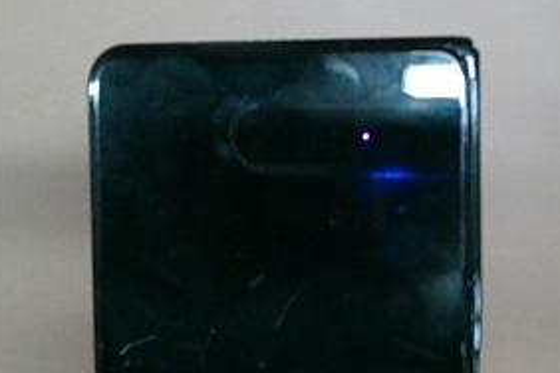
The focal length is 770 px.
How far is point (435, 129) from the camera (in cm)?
14.1
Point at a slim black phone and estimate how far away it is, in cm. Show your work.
Position in the image: (288, 254)
Edges: (96, 335), (479, 331)
Apparent span = √((479 - 96)² + (335 - 331)²) = 383 px
Real span ≈ 7.2 cm
Depth = focal length × real span / apparent span = 770 × 7.2 / 383 = 14.5 cm
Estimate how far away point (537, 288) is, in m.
0.312
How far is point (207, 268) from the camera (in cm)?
14.3
